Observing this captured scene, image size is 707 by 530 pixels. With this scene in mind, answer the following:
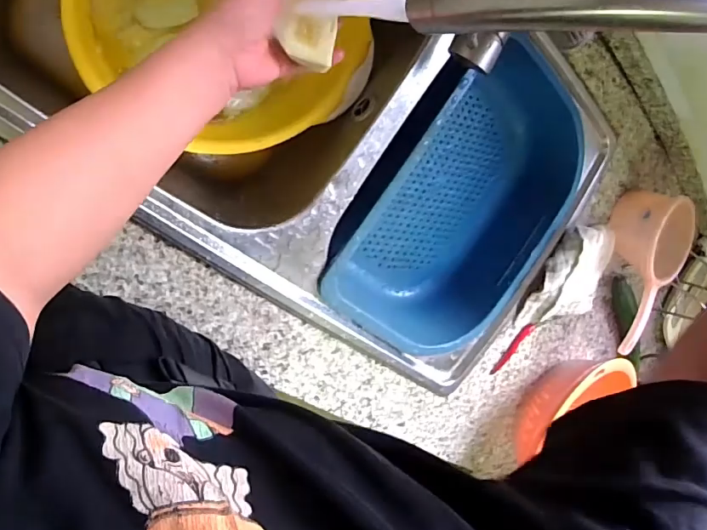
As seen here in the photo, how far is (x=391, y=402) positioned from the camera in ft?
2.100

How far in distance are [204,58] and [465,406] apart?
22.57 inches

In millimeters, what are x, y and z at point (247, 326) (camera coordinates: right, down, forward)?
(-105, 63, 514)

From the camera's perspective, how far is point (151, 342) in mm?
379

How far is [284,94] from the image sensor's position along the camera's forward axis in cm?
54.3

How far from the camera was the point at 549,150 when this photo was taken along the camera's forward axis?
0.648 meters

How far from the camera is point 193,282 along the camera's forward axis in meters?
0.472

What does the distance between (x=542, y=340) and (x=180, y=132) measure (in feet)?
1.961

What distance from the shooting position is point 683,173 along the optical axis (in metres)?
0.739

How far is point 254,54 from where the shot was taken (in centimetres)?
33.7

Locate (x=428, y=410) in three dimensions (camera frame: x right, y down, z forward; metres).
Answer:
(0.106, 0.191, 0.673)

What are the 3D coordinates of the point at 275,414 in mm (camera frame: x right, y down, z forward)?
(-40, 82, 277)

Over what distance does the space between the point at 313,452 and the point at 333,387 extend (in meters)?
0.335

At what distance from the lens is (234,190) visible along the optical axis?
573mm

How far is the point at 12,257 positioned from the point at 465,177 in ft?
1.847

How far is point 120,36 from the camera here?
17.66 inches
